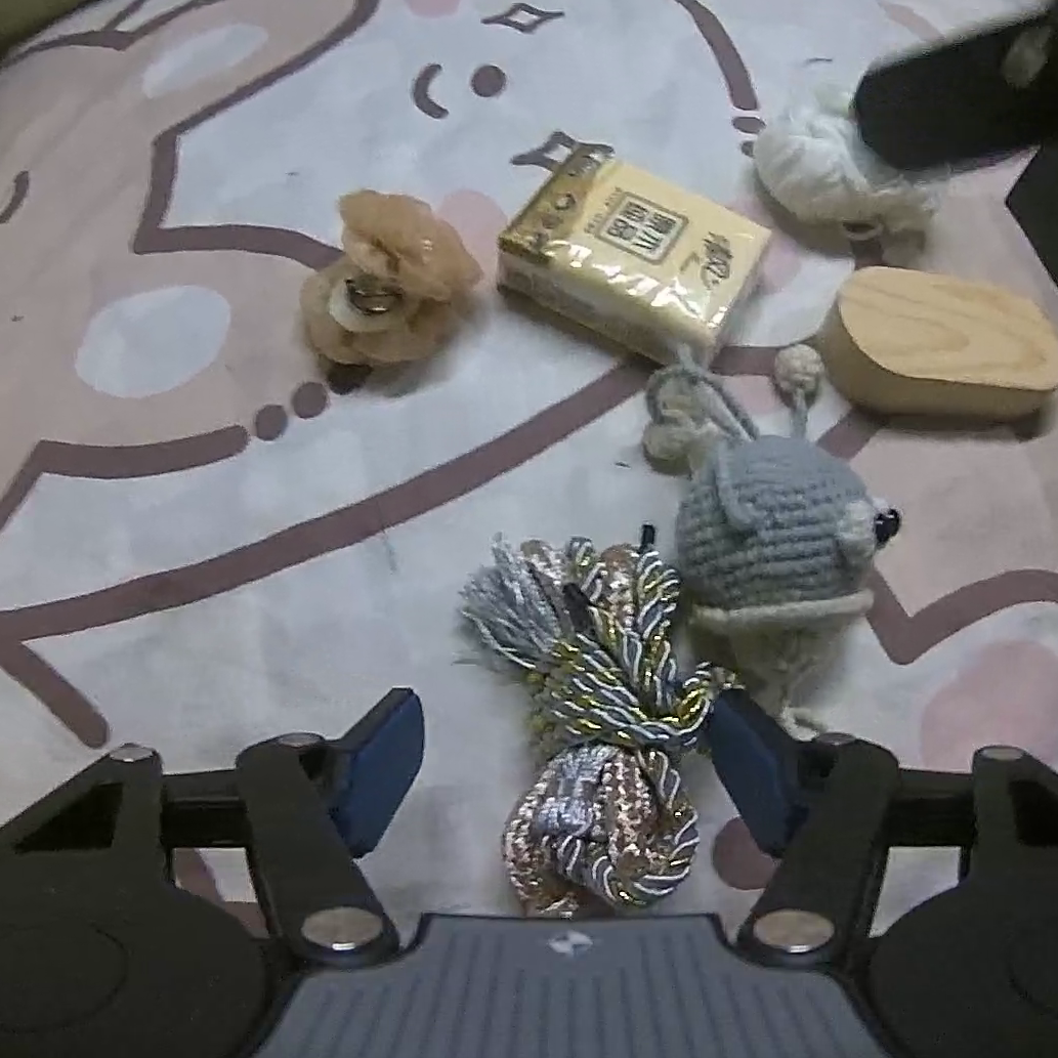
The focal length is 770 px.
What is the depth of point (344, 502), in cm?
20.6
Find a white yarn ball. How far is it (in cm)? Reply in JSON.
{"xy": [827, 175], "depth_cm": 23.1}
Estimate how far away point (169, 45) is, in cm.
26.6
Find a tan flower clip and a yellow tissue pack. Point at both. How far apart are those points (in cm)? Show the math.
Tan flower clip: pixel (386, 292), depth ~ 20.4 cm
Yellow tissue pack: pixel (635, 256), depth ~ 21.2 cm
Gap in the image plane ~ 7.0 cm
Depth gap = 21.2 - 20.4 = 0.8 cm
Straight-line distance = sqrt(gap in the image plane**2 + depth gap**2) = sqrt(7.0**2 + 0.8**2) = 7.0 cm
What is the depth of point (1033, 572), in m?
0.22
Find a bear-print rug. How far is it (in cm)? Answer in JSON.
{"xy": [211, 498], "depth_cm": 20.2}
